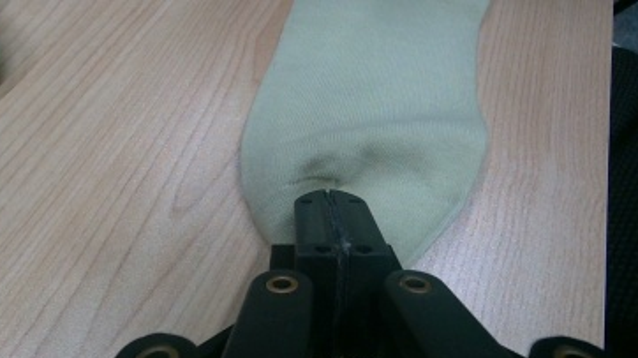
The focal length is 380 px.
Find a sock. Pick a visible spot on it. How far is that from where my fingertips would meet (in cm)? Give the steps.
Where the fingertips would meet: pixel (323, 237), depth ~ 11.4 cm
Sock: pixel (363, 127), depth ~ 11.6 cm
Forward = object depth - fingertip depth = 11.6 - 11.4 = 0.2 cm
Right of the fingertips ~ 1.3 cm
Down from the fingertips ~ -3.3 cm
Total distance = sqrt(forward**2 + right**2 + down**2) = sqrt(0.2**2 + 1.3**2 + (-3.3)**2) = 3.6 cm
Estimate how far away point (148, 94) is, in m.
0.139
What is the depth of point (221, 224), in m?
0.117
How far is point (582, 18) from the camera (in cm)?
16.9
